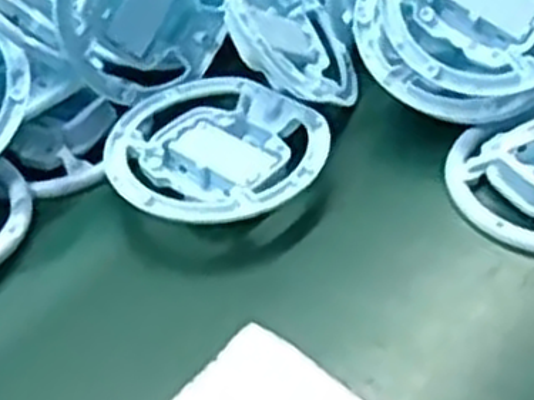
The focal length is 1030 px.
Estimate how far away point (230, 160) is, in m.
0.486
